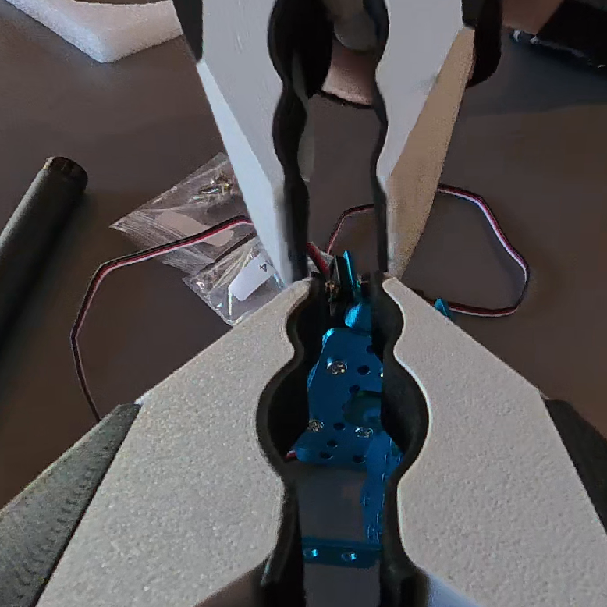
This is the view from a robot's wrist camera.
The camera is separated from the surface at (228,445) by 8.8 centimetres.
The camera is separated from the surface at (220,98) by 16.6 centimetres.
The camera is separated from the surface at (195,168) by 27.2 centimetres.
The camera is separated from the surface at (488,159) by 28.1 centimetres.
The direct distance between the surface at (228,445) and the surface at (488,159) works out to 23.1 centimetres.
